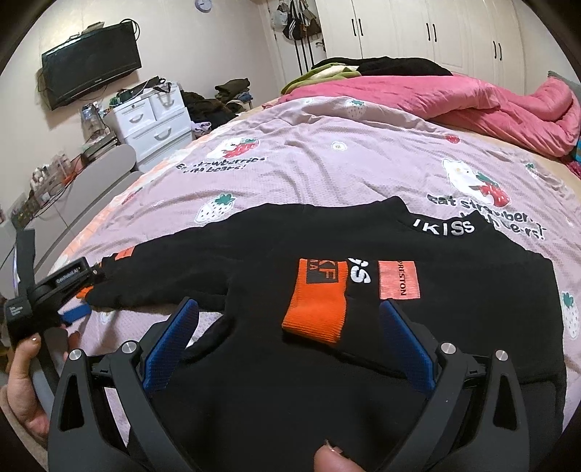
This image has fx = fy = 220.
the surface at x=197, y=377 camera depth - 6in
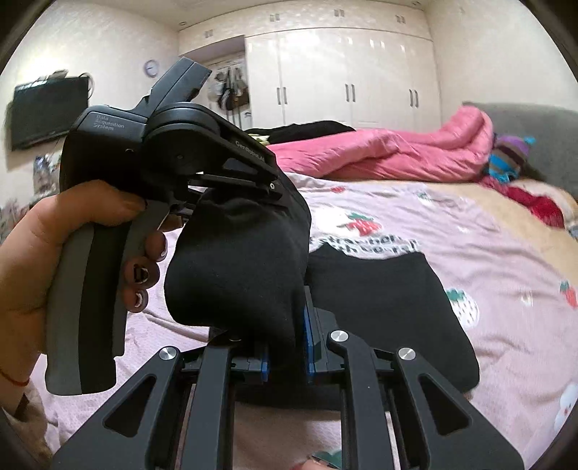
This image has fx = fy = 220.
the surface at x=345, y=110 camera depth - 88in
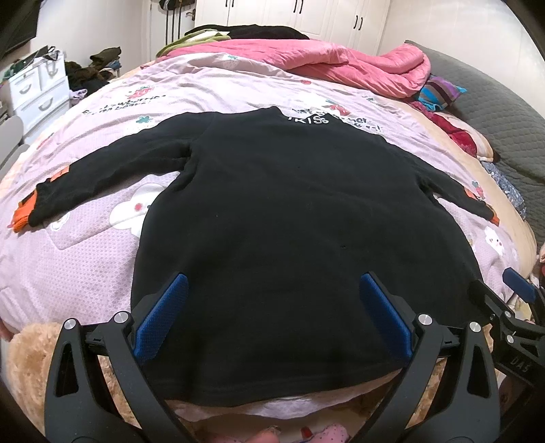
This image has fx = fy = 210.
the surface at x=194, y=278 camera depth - 6in
